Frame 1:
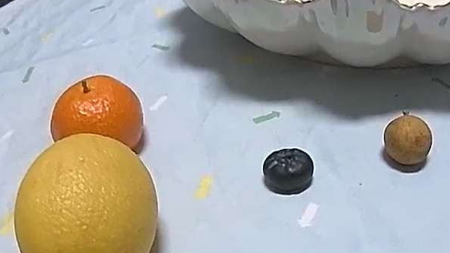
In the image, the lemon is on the left.
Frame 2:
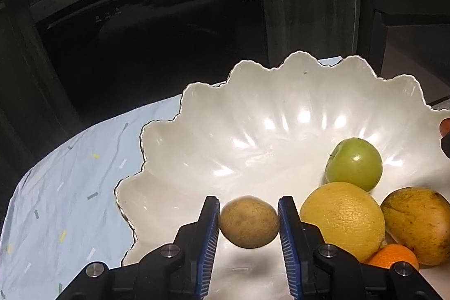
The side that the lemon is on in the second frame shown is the right.
